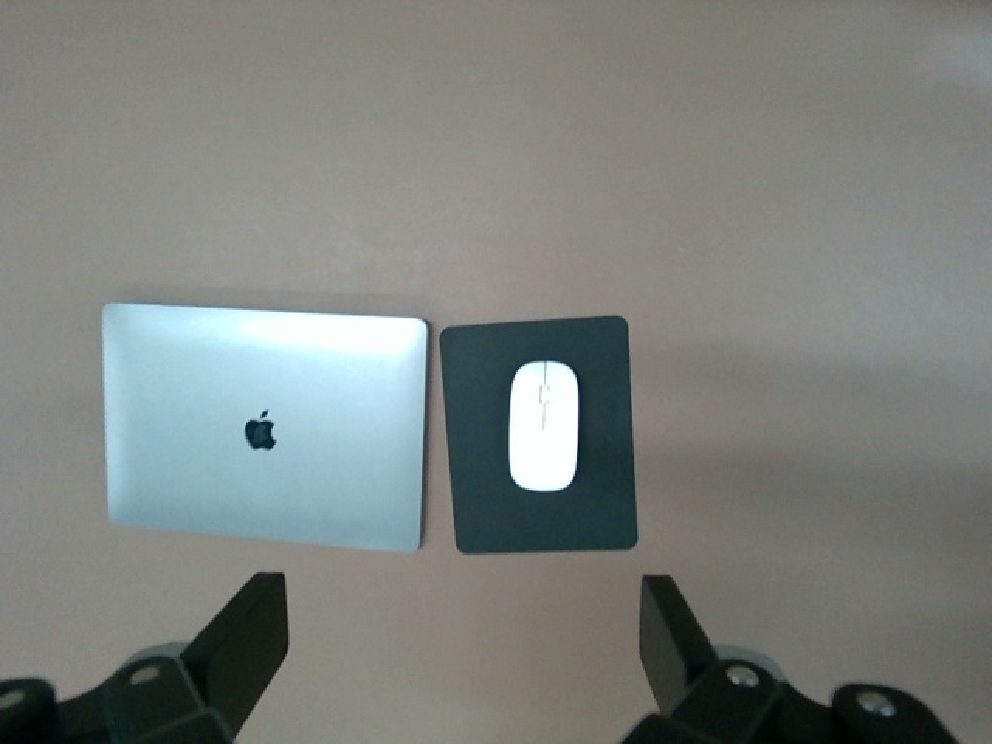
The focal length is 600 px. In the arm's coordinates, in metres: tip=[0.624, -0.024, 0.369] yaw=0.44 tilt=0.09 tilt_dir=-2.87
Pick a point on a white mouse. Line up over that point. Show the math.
White mouse: at (546, 386)
Going straight down, the gripper lands at: (525, 420)
Gap right in the image ≈ 0.018 m
Gap up in the image ≈ 0.029 m
Image right, in the arm's axes = (cos(yaw), sin(yaw)) = (cos(0.44), sin(0.44)) = (0.905, 0.426)
Image up, in the arm's axes = (-sin(yaw), cos(yaw)) = (-0.426, 0.905)
Move = gap right · image right + gap up · image up = 0.018 · (0.905, 0.426) + 0.029 · (-0.426, 0.905) = (0.004, 0.034) m
Goal = tip + move = (0.624, -0.024) + (0.004, 0.034) = (0.628, 0.010) m
Distance to move = √(0.004² + 0.034²) = 0.034 m
Lined up before the move (within 0.02 m)? 0.034 ≥ 0.02, so no
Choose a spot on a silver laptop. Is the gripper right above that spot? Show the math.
Silver laptop: at (270, 425)
Going straight down, the gripper lands at: (525, 420)
Gap right in the image ≈ -0.233 m
Gap up in the image ≈ -0.005 m
Image right, in the arm's axes = (cos(yaw), sin(yaw)) = (cos(0.44), sin(0.44)) = (0.905, 0.426)
Image up, in the arm's axes = (-sin(yaw), cos(yaw)) = (-0.426, 0.905)
Move = gap right · image right + gap up · image up = -0.233 · (0.905, 0.426) + (-0.005) · (-0.426, 0.905) = (-0.209, -0.104) m
Goal = tip + move = (0.624, -0.024) + (-0.209, -0.104) = (0.415, -0.128) m
Distance to move = √((-0.209)² + (-0.104)²) = 0.233 m
Lined up (within 0.02 m)? 0.233 ≥ 0.02, so no
